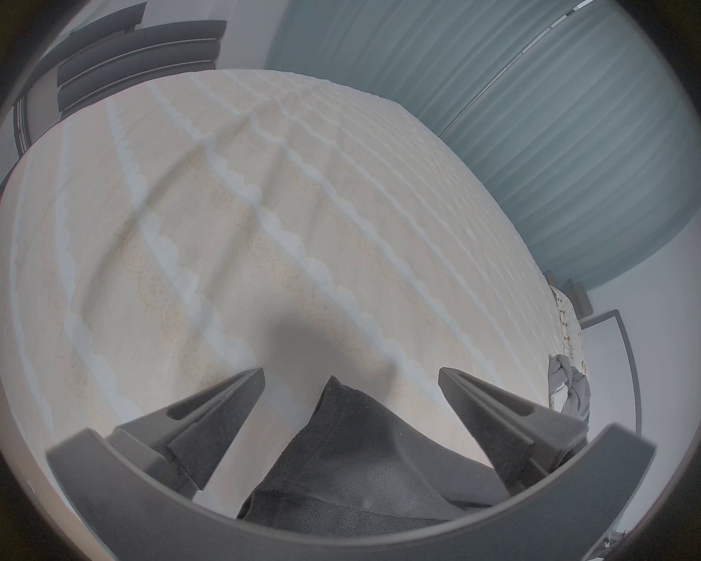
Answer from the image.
How far from the camera would you say the spot at (475, 395) is? Say it as you would aloud.

six centimetres

Say the depth of the spot at (290, 120). Say it as you would aloud.

twenty-two centimetres

From the camera's point of view, is the spot at (237, 336) or the spot at (313, 329) farther away?

the spot at (313, 329)

